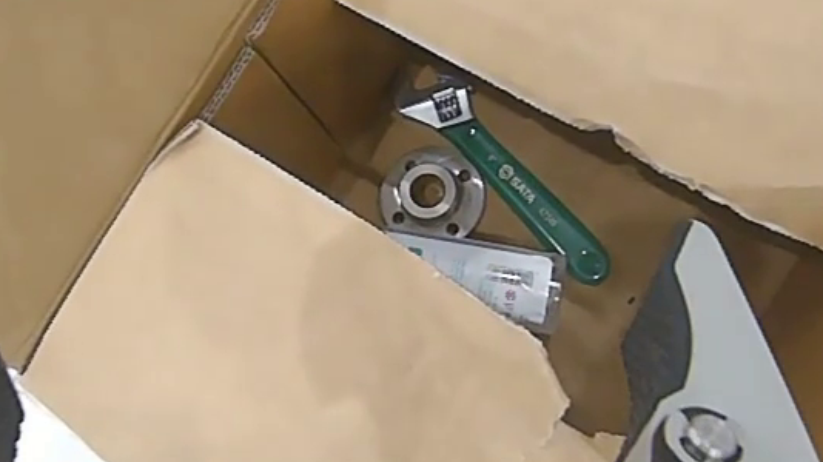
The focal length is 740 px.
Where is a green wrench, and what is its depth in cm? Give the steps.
Position in the image: (441, 103)
Opposite edges: (412, 77), (609, 266)
Apparent size = √((609 − 412)² + (266 − 77)²) = 273 px
True size ≈ 14.4 cm
Depth = focal length × true size ÷ apparent size = 740 × 14.4 ÷ 273 = 39.0 cm
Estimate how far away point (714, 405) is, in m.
0.090
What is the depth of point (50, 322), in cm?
27.8
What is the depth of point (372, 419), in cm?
23.0
